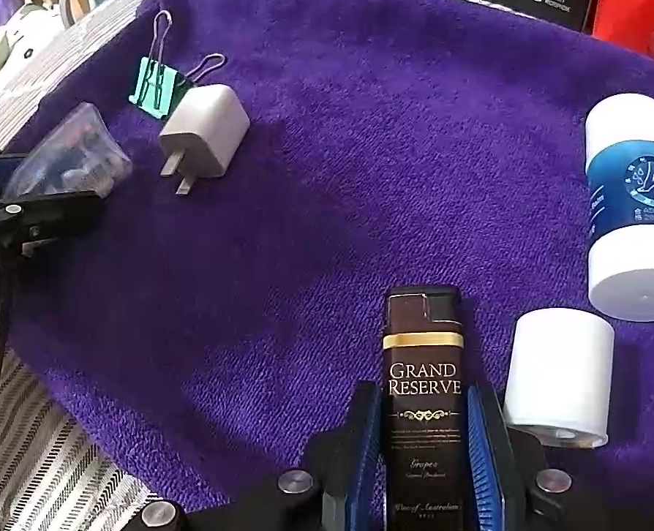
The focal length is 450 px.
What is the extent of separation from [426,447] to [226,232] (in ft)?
0.346

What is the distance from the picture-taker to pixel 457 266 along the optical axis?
0.464ft

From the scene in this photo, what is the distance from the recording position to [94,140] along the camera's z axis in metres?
0.181

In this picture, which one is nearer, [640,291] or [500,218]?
[640,291]

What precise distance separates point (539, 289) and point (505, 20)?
0.116 m

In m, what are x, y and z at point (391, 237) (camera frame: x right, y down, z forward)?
(0.022, -0.010, 0.152)

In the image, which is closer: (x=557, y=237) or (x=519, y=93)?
(x=557, y=237)

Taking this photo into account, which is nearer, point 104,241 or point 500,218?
point 500,218

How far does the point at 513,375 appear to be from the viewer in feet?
0.329

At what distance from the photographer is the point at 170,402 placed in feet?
0.456

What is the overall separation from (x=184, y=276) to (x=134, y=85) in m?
0.140

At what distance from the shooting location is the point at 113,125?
0.223 meters

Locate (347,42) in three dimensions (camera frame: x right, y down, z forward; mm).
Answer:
(6, -111, 205)

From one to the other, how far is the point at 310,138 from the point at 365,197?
41 millimetres

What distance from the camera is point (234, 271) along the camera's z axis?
158mm

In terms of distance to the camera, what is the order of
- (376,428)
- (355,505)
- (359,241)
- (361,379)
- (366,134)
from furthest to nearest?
(366,134)
(359,241)
(361,379)
(376,428)
(355,505)

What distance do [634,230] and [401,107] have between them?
11.3cm

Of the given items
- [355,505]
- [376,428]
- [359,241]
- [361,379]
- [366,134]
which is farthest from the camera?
[366,134]

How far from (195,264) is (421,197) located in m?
0.086

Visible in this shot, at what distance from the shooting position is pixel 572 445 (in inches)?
3.96

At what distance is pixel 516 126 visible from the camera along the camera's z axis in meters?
0.166

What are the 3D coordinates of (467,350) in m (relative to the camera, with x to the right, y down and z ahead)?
(0.041, 0.025, 0.127)

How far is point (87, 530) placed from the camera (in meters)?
0.126
